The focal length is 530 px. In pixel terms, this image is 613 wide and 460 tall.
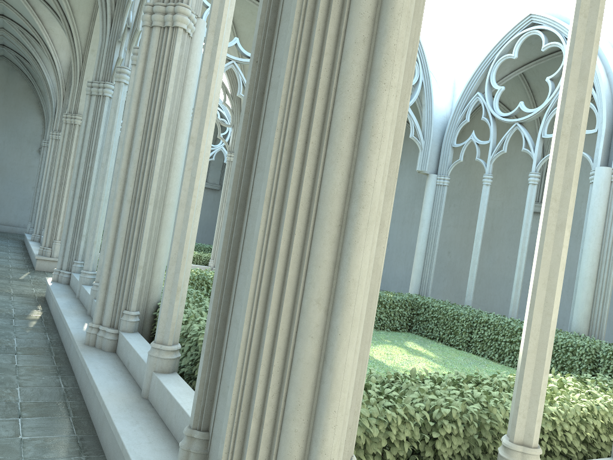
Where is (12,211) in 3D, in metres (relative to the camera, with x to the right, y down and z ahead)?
(-13.48, -0.86, 24.33)

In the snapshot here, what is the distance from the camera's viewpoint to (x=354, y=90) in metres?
2.26

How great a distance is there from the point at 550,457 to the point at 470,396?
3.20ft

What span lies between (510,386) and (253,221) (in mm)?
3065

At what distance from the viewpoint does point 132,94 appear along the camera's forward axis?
570 cm

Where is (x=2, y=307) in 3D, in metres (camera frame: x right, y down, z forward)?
(-4.83, 1.23, 8.42)

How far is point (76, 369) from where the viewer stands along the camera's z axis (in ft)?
18.6

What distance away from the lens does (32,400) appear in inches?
189

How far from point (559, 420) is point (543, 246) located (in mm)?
1551

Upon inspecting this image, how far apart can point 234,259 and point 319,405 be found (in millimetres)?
847

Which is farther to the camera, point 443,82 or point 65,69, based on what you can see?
point 65,69

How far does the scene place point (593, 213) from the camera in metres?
9.89

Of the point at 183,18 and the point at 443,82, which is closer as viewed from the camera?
the point at 183,18

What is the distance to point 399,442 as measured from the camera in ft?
11.1

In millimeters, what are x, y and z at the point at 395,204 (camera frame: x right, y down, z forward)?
(3689, -1056, 22027)

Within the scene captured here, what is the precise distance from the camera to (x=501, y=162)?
57.8ft

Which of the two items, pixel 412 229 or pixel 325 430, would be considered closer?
pixel 325 430

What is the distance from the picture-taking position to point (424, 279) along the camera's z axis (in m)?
13.8

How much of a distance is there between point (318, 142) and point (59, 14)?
45.5 ft

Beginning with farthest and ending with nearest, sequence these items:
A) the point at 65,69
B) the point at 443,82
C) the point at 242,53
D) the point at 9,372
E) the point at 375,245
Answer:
the point at 65,69, the point at 443,82, the point at 242,53, the point at 9,372, the point at 375,245

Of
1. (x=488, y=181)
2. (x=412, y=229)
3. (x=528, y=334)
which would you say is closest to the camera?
(x=528, y=334)

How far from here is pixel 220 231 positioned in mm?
15934

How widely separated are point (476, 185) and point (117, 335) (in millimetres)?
15295
